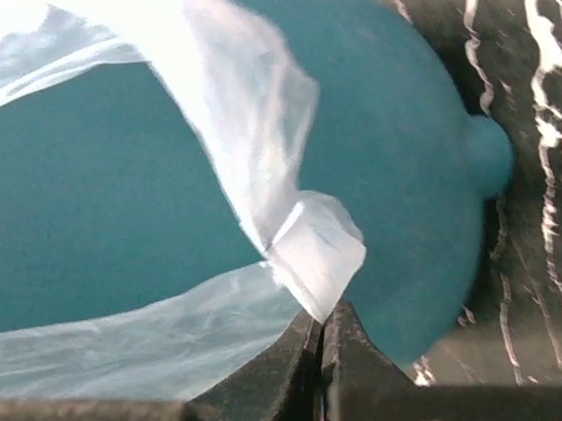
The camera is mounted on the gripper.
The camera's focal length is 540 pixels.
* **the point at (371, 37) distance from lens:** 8.0 inches
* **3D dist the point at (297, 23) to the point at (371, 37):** 1.2 inches
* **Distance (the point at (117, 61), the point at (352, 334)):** 3.5 inches
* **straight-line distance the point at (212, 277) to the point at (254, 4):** 3.9 inches
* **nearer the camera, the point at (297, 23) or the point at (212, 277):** the point at (212, 277)
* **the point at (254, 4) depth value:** 7.6 inches
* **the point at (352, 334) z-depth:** 4.3 inches
